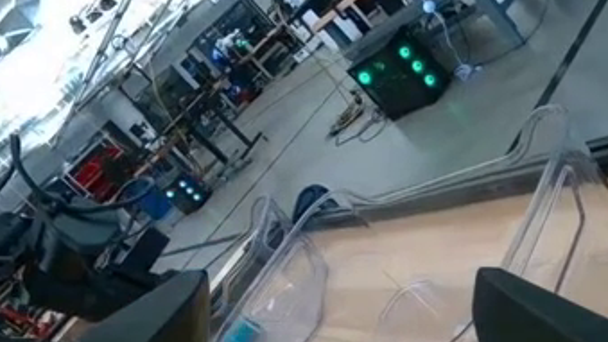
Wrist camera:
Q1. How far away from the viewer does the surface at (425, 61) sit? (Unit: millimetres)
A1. 3602

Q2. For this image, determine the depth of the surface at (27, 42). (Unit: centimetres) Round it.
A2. 472

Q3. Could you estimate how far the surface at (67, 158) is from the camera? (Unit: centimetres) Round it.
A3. 494

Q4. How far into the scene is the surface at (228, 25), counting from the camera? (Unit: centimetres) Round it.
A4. 522

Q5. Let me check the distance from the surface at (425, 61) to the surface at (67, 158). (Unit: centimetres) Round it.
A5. 313

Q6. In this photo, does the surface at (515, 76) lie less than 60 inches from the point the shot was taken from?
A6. no

